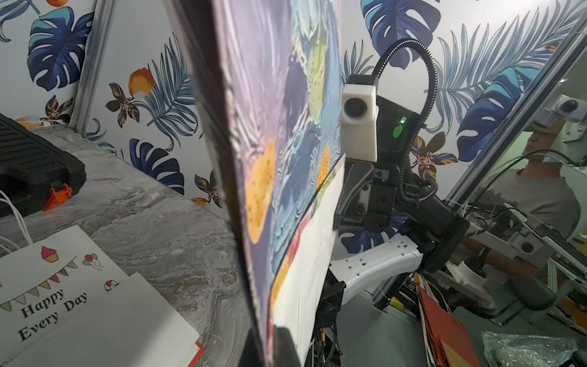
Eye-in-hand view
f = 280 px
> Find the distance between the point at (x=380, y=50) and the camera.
about 0.692 m
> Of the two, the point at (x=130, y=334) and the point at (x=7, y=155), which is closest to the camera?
the point at (x=130, y=334)
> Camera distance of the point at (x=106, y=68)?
about 0.775 m
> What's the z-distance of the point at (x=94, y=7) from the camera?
about 0.710 m
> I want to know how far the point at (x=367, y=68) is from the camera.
about 0.705 m
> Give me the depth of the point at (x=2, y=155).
about 0.440 m
